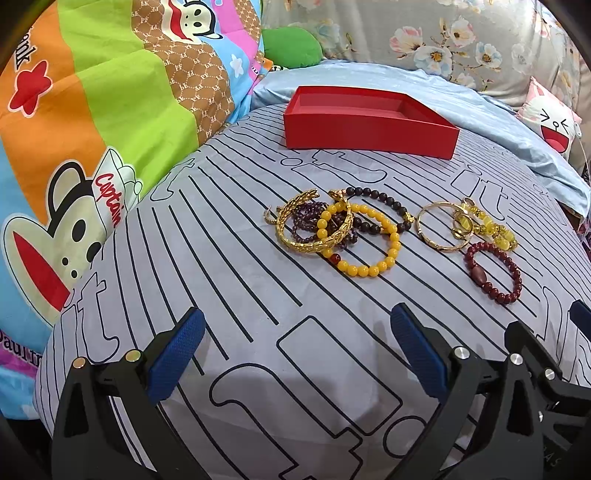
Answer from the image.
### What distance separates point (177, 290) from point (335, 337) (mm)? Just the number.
114

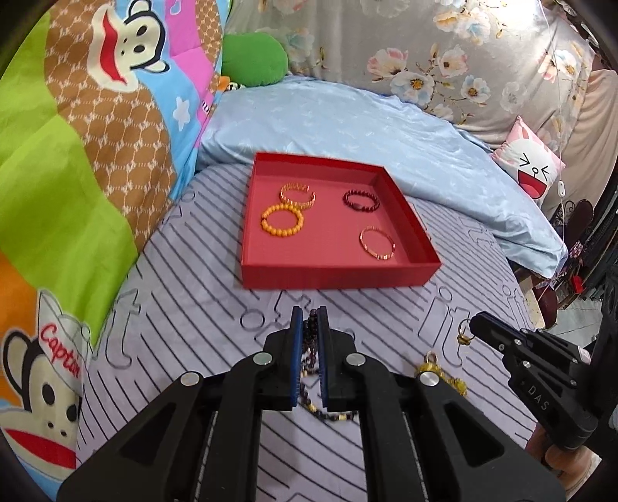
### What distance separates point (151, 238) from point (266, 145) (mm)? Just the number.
270

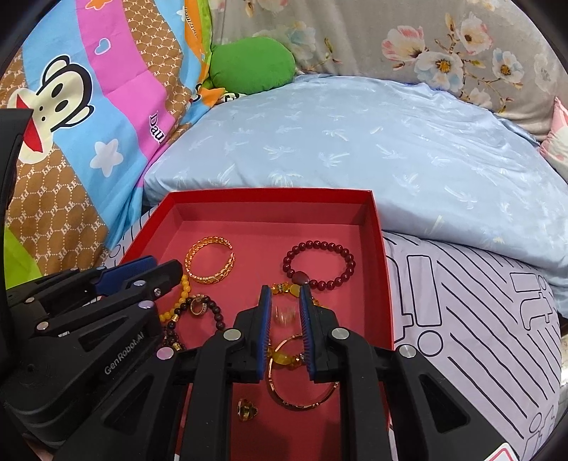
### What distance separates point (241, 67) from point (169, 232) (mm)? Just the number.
696

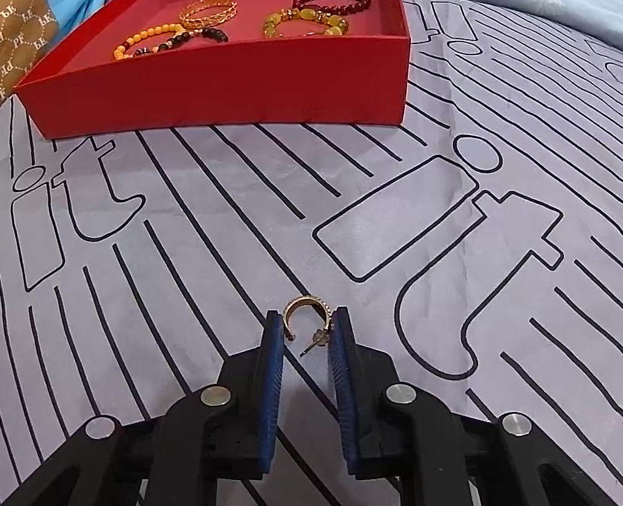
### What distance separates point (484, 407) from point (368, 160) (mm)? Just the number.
116

